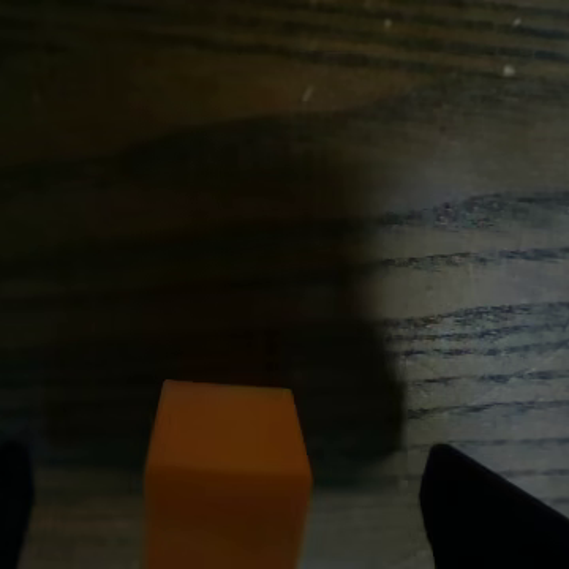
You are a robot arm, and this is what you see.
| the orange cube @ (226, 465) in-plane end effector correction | right: 0.1 inches; up: 0.7 inches |
